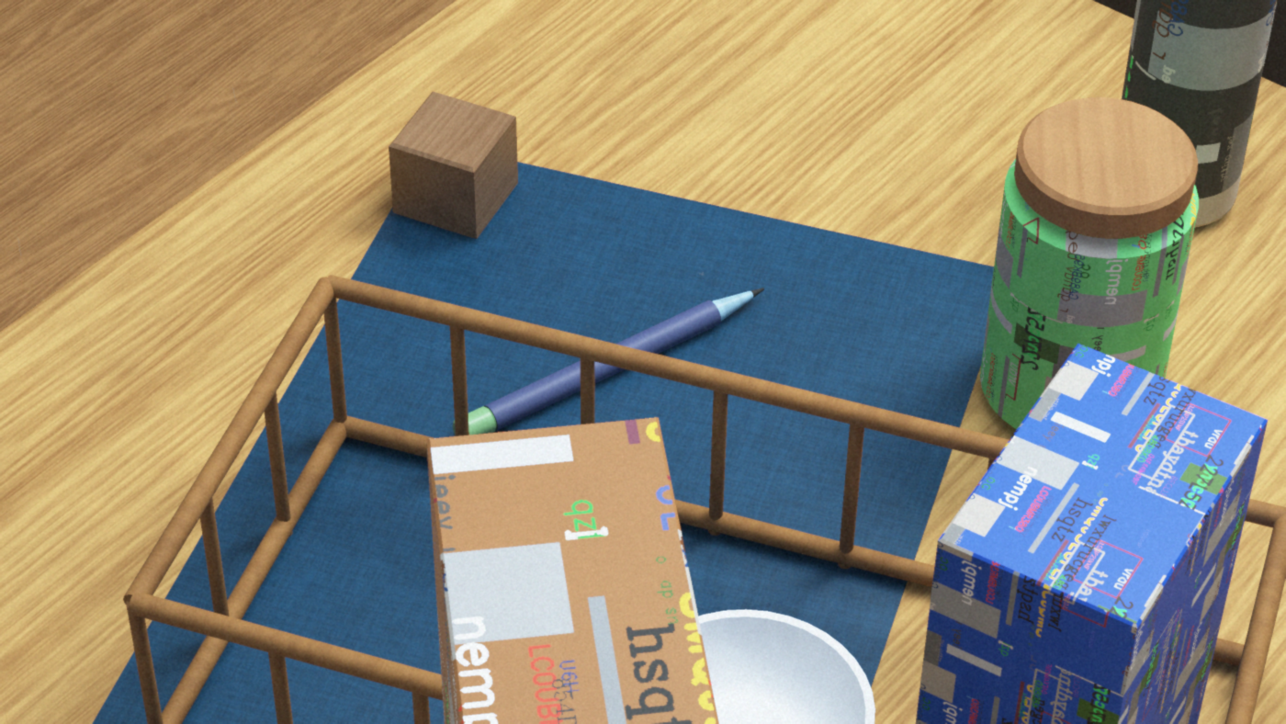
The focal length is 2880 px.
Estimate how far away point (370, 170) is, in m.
1.20
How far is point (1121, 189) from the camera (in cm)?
101.4
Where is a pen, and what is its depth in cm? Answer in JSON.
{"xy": [570, 374], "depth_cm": 110.4}
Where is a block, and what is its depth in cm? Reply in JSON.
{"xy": [454, 164], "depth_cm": 114.9}
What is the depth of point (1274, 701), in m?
1.01
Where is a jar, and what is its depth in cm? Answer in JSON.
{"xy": [1088, 246], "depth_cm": 101.9}
